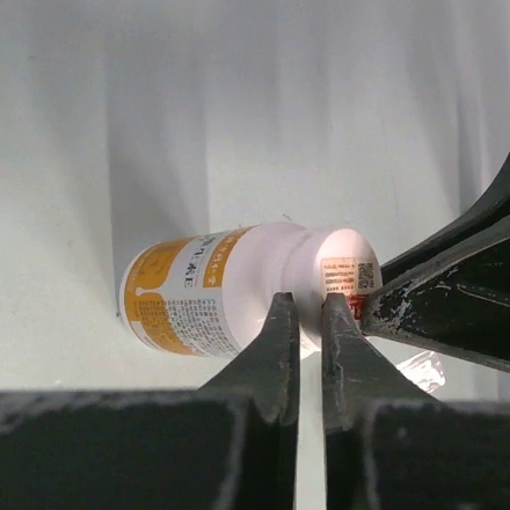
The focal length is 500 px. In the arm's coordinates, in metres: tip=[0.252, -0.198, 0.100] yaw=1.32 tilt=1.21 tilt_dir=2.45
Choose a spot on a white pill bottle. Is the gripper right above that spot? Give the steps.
White pill bottle: at (199, 285)
Where the gripper would land: (144, 311)
Gap right in the picture ~ -0.011 m, after correcting for the viewing angle (in raw pixels, the point is right of the landing spot)
Gap up in the picture ~ 0.008 m
Picture right, in the arm's axes = (cos(yaw), sin(yaw)) = (cos(1.32), sin(1.32)) = (0.248, 0.969)
Picture up, in the arm's axes = (-sin(yaw), cos(yaw)) = (-0.969, 0.248)
Move = gap right * picture right + gap up * picture up = -0.011 * (0.248, 0.969) + 0.008 * (-0.969, 0.248) = (-0.010, -0.009) m
Target = tip + move = (0.252, -0.198) + (-0.010, -0.009) = (0.242, -0.207) m
Distance to move = sqrt((-0.010)**2 + (-0.009)**2) = 0.013 m
Lined up (within 0.02 m)? 0.013 < 0.02, so yes
